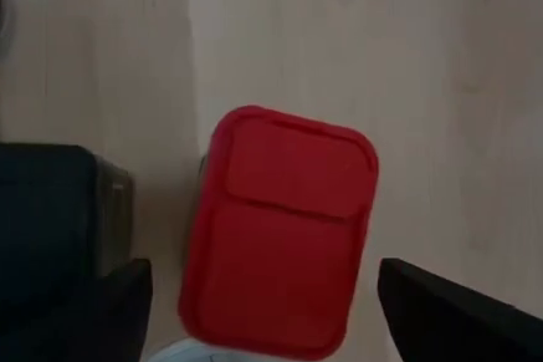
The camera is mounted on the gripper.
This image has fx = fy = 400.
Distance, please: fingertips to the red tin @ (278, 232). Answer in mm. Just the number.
13
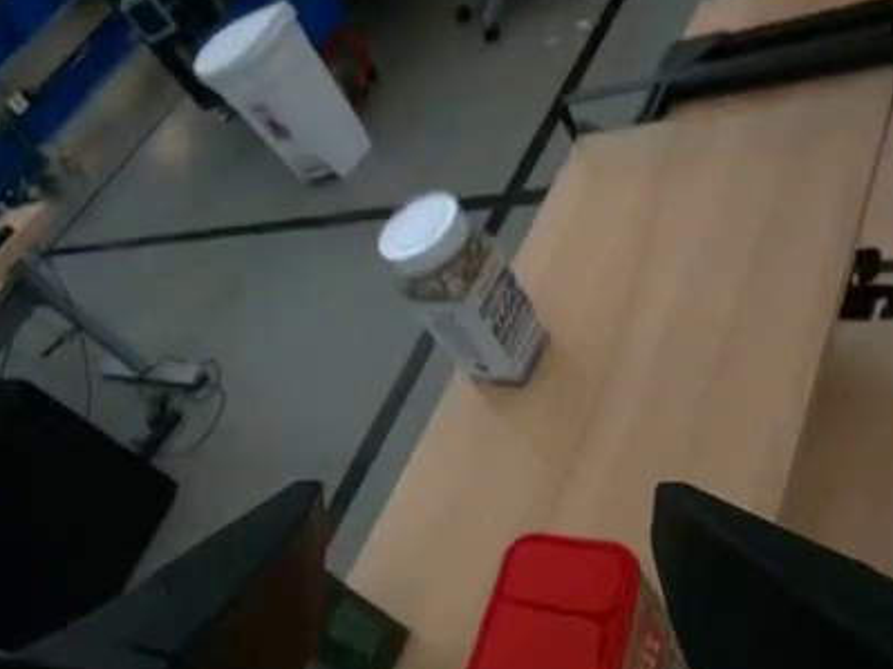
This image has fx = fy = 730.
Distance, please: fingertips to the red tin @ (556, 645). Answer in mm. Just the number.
123
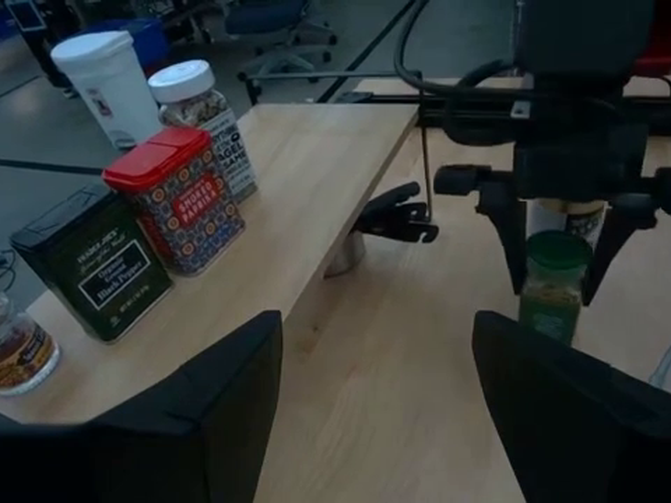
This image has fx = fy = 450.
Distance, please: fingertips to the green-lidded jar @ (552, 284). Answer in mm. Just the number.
267
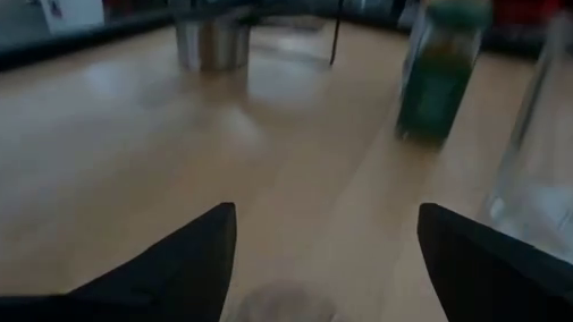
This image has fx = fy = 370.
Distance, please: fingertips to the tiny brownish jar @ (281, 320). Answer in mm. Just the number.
76
